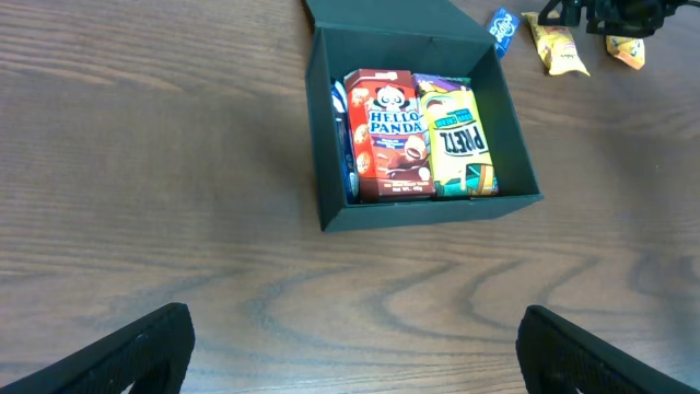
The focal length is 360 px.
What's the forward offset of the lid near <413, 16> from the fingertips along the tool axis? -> about 0.367 m
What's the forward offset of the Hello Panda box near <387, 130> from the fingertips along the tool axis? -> about 0.275 m
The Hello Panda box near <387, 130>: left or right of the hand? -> right
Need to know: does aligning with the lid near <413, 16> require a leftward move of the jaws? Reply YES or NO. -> NO
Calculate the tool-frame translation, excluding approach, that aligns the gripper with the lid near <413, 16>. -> right by 0.067 m, up by 0.080 m
